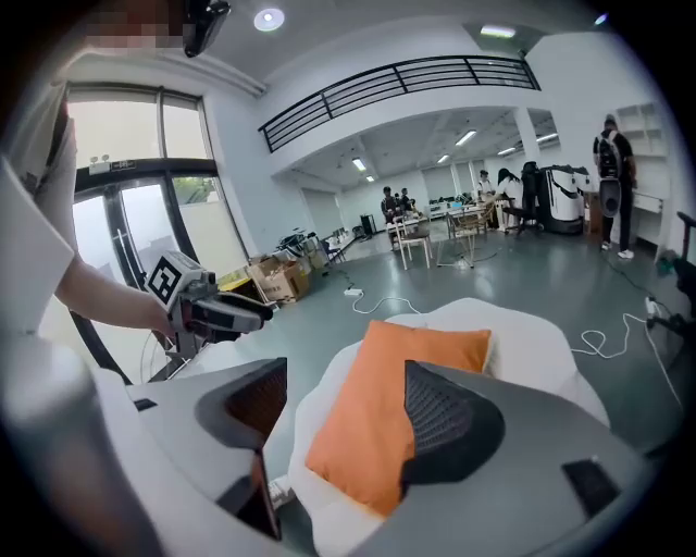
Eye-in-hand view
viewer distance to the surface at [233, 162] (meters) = 2.18
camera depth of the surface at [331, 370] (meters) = 0.58
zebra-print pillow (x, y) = No zebra-print pillow in view.
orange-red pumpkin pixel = Not found.
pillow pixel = [396, 397]
